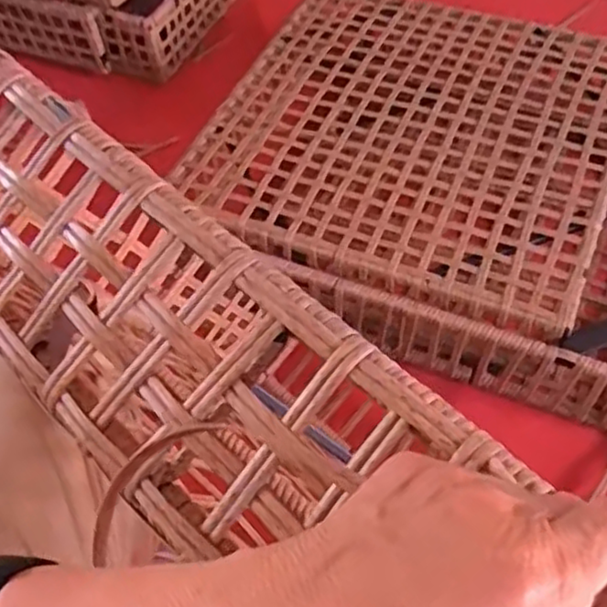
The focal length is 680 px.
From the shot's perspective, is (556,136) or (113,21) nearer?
(556,136)

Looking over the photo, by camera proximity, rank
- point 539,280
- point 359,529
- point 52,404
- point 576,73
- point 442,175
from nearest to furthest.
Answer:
point 359,529
point 52,404
point 539,280
point 442,175
point 576,73

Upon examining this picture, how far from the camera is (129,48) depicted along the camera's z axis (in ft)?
4.521

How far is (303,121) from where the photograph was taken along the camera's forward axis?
1.116 metres

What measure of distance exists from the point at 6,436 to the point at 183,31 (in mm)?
1165

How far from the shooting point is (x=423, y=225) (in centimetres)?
100.1

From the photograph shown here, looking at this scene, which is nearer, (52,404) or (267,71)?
(52,404)

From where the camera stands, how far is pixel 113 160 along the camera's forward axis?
40.2 centimetres

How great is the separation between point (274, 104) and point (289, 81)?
0.211ft

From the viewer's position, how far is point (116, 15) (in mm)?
1325

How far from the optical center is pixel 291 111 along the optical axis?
3.698 feet

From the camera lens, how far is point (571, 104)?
1.117 meters

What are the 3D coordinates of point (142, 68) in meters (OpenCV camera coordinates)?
(-0.321, -0.466, 1.399)

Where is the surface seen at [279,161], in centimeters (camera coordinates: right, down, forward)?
(-3.7, -21.7, 106.8)

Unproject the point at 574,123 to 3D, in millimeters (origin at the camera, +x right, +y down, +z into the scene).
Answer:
(426, -282, 1090)

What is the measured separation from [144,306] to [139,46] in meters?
1.133

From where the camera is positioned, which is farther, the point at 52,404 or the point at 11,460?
the point at 11,460

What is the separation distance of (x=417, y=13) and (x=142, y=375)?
113.3 centimetres

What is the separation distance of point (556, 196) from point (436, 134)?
21.4cm

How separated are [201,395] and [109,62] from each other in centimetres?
124.3

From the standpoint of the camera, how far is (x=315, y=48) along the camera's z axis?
123.8 cm

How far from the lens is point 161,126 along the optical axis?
1491 mm

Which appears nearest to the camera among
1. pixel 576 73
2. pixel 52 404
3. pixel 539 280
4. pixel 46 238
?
pixel 52 404
